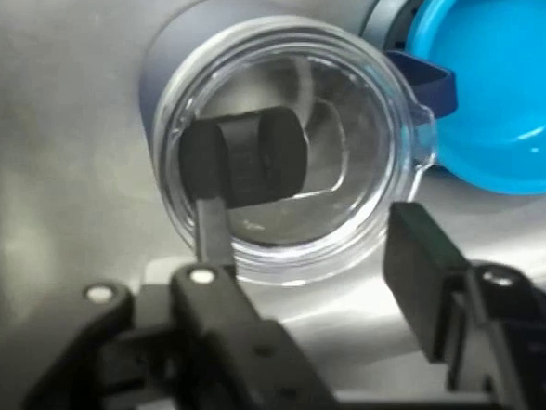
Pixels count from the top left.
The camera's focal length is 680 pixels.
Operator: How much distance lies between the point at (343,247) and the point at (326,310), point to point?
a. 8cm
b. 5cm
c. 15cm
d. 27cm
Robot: c. 15cm
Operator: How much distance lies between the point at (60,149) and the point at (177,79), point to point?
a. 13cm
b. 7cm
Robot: a. 13cm
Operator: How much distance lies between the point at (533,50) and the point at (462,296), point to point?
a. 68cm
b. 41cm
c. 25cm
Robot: c. 25cm
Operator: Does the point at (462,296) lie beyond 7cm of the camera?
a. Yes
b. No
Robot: a. Yes
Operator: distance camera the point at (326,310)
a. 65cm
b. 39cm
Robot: b. 39cm
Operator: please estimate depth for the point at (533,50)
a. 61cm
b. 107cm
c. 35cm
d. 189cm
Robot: c. 35cm
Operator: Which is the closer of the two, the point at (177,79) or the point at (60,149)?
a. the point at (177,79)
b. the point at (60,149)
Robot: a. the point at (177,79)
